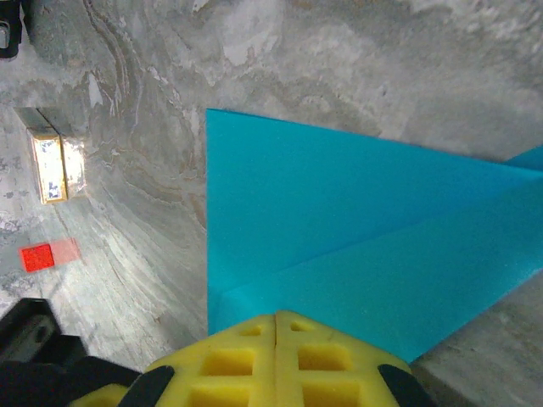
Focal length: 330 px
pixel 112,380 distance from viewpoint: 0.11 meters
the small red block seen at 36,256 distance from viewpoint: 0.41 meters
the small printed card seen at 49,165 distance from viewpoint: 0.26 meters
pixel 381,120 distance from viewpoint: 0.06 meters
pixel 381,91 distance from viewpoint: 0.06 meters
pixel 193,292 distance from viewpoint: 0.14 meters
